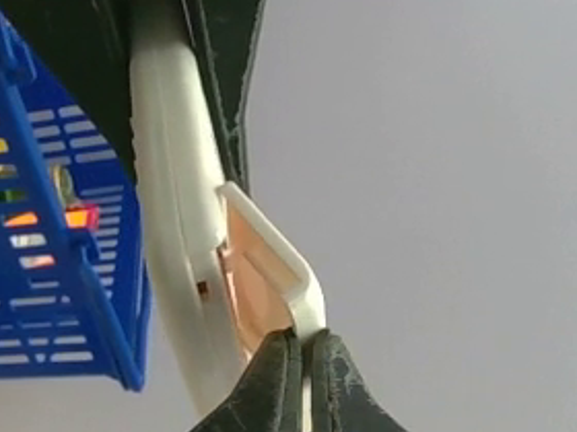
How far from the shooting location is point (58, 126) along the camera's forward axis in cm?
72.3

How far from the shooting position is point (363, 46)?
76.2 cm

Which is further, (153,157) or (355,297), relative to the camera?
(355,297)

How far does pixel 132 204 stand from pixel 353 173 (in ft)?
0.66

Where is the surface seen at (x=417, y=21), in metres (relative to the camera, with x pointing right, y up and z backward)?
(0.120, 0.181, -0.760)

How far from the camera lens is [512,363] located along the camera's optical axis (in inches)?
27.97

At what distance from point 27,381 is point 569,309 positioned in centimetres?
50.1

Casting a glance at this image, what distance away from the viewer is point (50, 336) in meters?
0.53

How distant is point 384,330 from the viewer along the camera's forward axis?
72.7 cm

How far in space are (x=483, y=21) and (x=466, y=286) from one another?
247mm

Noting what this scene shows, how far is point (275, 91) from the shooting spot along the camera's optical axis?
0.76 meters

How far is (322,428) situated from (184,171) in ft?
0.24

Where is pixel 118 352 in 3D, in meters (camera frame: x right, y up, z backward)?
(-0.109, -0.089, -0.524)

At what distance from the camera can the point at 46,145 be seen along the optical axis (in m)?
0.73

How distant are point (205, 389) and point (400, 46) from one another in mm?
643

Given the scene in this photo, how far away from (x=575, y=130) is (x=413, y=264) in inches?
7.54

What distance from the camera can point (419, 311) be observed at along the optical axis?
72.5 cm

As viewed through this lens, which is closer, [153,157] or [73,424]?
[153,157]

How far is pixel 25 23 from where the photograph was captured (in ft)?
0.63

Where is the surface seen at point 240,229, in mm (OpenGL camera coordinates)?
(-9, -3, -151)
